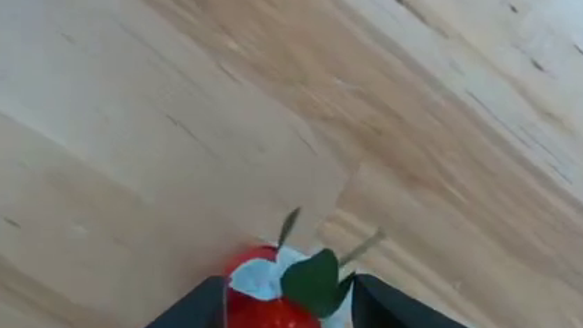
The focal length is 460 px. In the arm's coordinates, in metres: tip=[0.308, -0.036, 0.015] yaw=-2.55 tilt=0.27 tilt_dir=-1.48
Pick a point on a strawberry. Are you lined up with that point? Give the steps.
Strawberry: at (274, 318)
Spot straight below the gripper: (285, 281)
Gap right in the image ~ -0.002 m
Gap up in the image ~ -0.011 m
Image right, in the arm's axes = (cos(yaw), sin(yaw)) = (cos(-2.55), sin(-2.55)) = (-0.830, -0.558)
Image up, in the arm's axes = (-sin(yaw), cos(yaw)) = (0.558, -0.830)
Move = gap right * image right + gap up * image up = -0.002 * (-0.830, -0.558) + (-0.011) * (0.558, -0.830) = (-0.004, 0.010) m
New position = tip + move = (0.308, -0.036) + (-0.004, 0.010) = (0.304, -0.026) m
Length of the move = sqrt((-0.004)**2 + 0.010**2) = 0.011 m
Lined up (within 0.02 m)? 0.011 < 0.02, so yes
